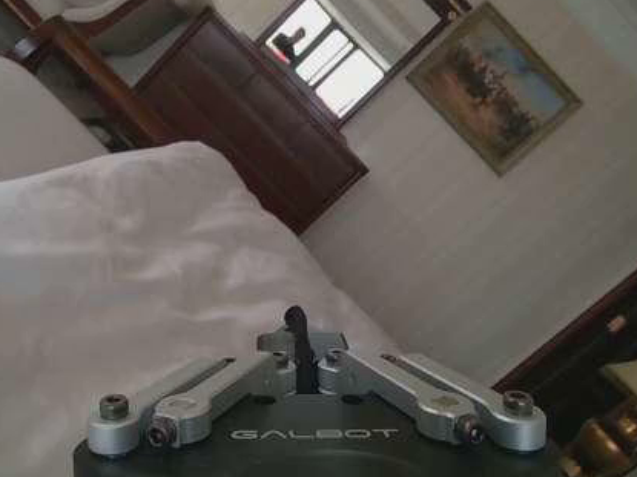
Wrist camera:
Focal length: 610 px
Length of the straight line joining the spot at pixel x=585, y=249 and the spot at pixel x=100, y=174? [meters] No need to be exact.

3.5 m.

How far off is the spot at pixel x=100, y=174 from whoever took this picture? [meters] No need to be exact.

0.8 m.

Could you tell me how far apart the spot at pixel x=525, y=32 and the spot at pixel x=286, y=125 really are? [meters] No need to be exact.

1.5 m.

